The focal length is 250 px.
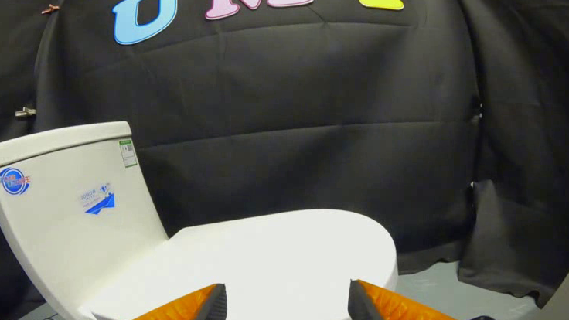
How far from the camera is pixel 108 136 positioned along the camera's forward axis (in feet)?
1.271

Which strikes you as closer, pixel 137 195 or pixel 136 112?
pixel 137 195

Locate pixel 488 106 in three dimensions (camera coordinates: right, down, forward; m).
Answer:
(0.687, -0.230, 0.632)

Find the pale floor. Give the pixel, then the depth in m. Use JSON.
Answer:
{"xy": [451, 287], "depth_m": 0.616}

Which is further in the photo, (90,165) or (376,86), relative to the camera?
(376,86)

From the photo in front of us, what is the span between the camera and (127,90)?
2.413 feet

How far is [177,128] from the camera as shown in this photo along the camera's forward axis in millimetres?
751

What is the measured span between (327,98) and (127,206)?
605mm

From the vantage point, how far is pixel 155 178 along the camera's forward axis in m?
0.777

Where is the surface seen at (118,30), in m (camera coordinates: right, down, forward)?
(-0.642, -0.602, 0.701)

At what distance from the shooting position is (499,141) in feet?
1.985

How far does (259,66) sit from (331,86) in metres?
0.223

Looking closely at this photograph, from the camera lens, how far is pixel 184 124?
29.44 inches

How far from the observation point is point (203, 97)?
734 mm

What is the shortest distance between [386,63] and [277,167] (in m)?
0.503

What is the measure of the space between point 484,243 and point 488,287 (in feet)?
0.632

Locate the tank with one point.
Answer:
(72, 202)

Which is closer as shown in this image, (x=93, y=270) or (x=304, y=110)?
(x=93, y=270)

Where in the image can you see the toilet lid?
[281, 271]

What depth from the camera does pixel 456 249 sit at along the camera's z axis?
2.501 feet
